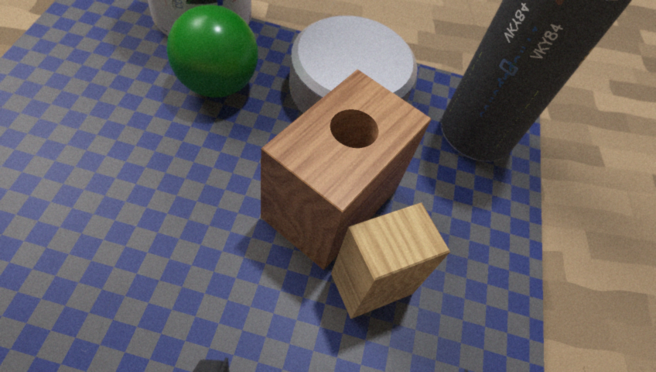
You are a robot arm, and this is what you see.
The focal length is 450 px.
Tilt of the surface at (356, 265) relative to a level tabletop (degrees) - 90 degrees
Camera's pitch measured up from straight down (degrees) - 33 degrees
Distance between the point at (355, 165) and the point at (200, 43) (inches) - 5.0 in
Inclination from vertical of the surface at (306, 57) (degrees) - 90 degrees
